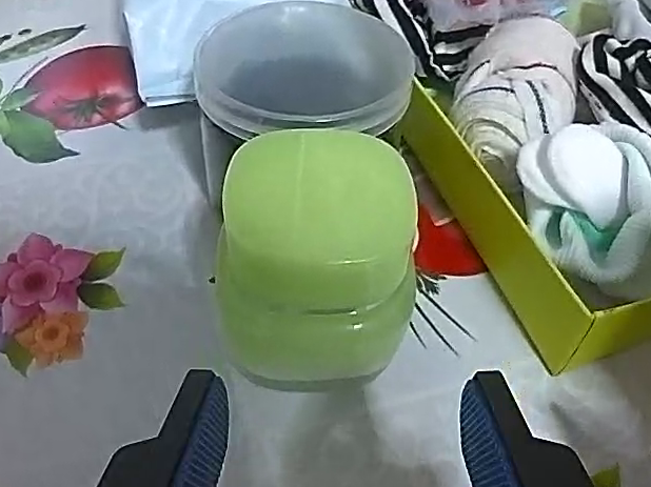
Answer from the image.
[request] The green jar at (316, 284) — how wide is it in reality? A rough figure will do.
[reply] 44 millimetres.
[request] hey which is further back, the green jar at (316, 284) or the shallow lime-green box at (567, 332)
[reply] The shallow lime-green box.
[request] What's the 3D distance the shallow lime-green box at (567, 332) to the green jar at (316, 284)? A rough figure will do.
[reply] 78 millimetres.
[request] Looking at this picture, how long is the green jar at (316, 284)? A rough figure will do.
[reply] 64 millimetres.
